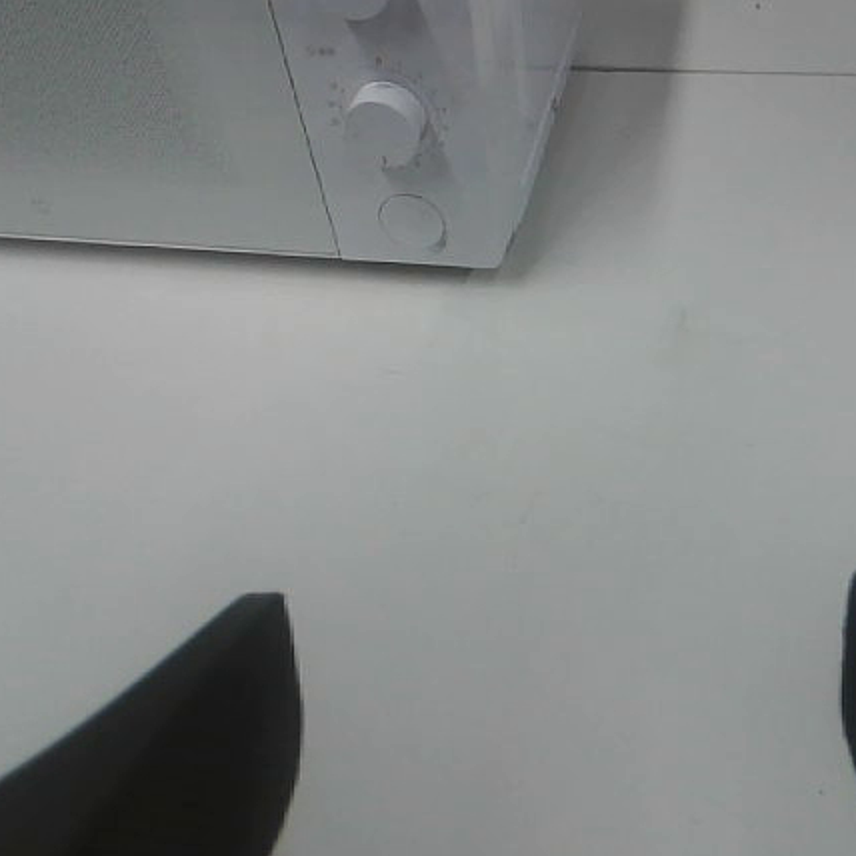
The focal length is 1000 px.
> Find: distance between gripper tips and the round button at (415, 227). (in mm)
425
